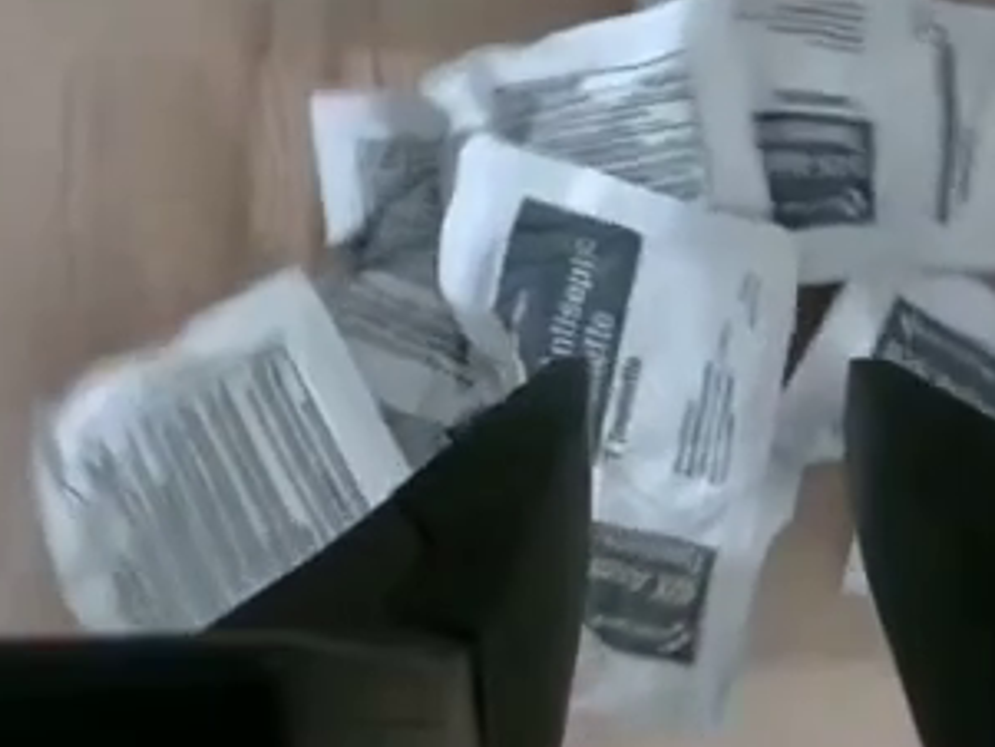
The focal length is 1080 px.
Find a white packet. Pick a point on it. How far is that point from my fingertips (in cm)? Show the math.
Where the fingertips would meet: pixel (734, 401), depth ≈ 10.9 cm
White packet: pixel (636, 282), depth ≈ 16.6 cm
Ahead = object depth − fingertip depth = 16.6 − 10.9 = 5.7 cm
Right of the fingertips ≈ -1.0 cm
Down from the fingertips ≈ -0.9 cm
Straight-line distance = √(ahead² + right² + down²) = √(5.7² + (-1.0)² + (-0.9)²) = 5.9 cm
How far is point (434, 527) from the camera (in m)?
0.070
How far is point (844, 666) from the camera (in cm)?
18.0
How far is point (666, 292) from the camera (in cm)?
16.6
